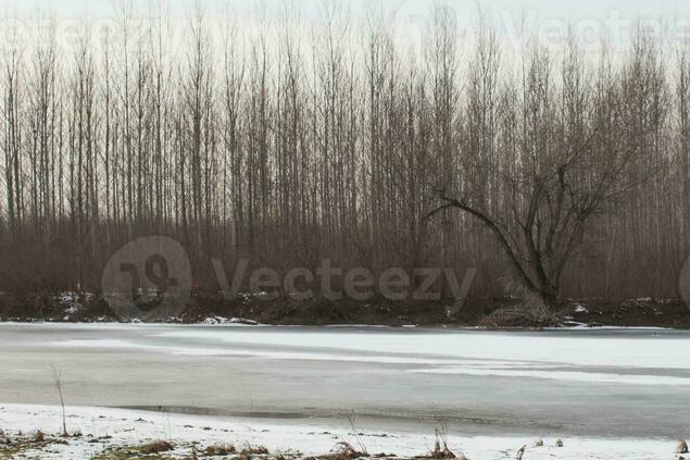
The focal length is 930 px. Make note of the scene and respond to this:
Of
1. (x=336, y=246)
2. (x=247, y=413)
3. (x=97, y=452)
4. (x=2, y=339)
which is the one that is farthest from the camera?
(x=336, y=246)

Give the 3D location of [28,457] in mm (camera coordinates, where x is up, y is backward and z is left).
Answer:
(-2191, -9396, 2966)

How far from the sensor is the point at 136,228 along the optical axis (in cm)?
5357

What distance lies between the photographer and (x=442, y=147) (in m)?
45.9

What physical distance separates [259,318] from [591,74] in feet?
65.9

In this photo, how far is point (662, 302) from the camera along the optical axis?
128 feet

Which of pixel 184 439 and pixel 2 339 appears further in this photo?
pixel 2 339

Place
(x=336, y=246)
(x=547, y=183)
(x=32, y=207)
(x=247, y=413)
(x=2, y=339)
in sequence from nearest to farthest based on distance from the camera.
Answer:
(x=247, y=413) < (x=2, y=339) < (x=547, y=183) < (x=336, y=246) < (x=32, y=207)

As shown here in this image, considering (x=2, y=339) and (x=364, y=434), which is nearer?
(x=364, y=434)

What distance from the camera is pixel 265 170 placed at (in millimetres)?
51029

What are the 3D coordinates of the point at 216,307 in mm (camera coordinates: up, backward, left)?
(-3574, -43767, 5652)

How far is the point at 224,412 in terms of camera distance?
13.5 metres

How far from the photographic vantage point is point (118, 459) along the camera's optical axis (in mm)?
9380

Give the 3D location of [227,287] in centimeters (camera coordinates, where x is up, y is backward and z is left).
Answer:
(-282, -4590, 541)

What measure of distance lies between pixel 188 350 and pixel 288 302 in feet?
54.6

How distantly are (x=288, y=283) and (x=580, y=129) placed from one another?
15.5 meters

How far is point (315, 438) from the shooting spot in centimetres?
1077

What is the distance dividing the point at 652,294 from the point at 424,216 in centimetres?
1094

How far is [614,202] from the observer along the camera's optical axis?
122 ft

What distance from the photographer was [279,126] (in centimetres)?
5127

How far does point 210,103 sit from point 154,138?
3.70 metres

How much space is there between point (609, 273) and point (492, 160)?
7.75 meters

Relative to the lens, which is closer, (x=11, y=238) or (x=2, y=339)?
(x=2, y=339)
